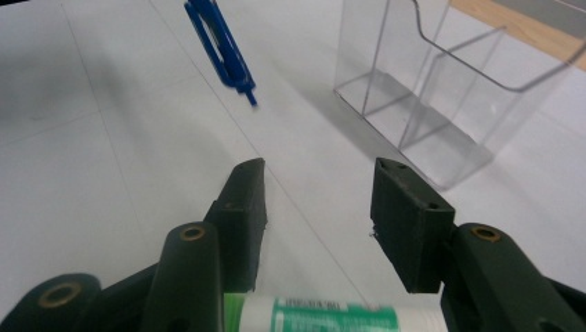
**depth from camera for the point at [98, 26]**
Approx. 33.1 centimetres.

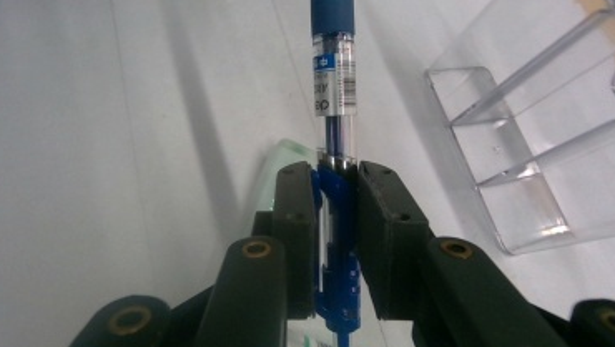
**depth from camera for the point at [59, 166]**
Approx. 15.3 centimetres.

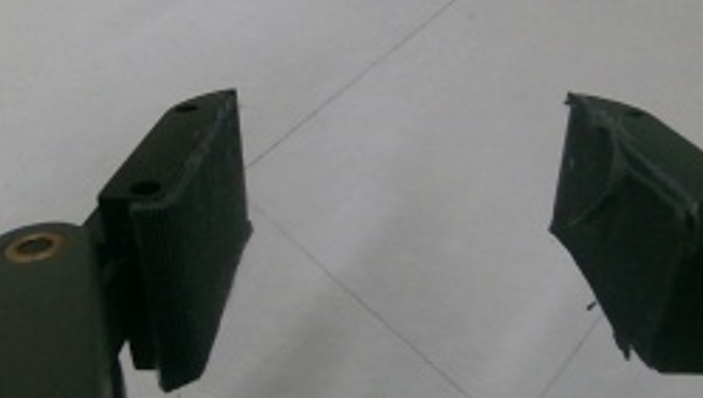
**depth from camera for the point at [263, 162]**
Approx. 16.6 centimetres.

